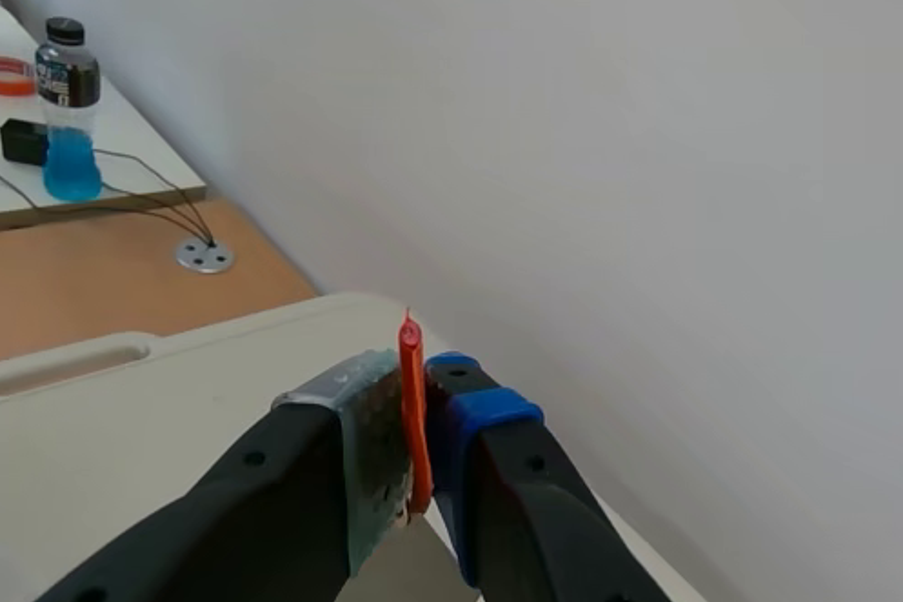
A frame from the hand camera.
Taking its longest dimension, the blue liquid located at <71, 177> measures about 9 centimetres.
The segment joining the blue liquid located at <71, 177> and the small blue-filled bottle located at <68, 75> has a length of 15 centimetres.
